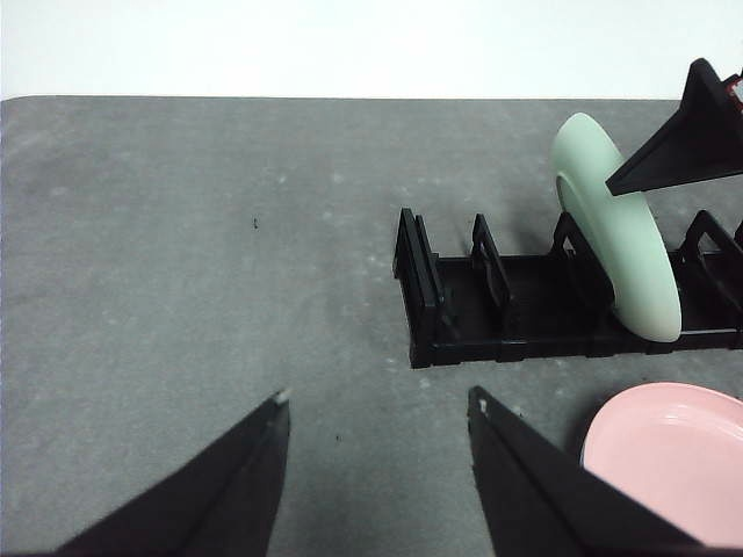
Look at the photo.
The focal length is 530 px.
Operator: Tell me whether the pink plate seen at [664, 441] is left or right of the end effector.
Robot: right
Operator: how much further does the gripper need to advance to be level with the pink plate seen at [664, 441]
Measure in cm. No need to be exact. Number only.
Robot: 23
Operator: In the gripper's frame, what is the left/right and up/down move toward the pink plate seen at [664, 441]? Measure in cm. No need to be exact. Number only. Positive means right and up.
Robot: 22, -19
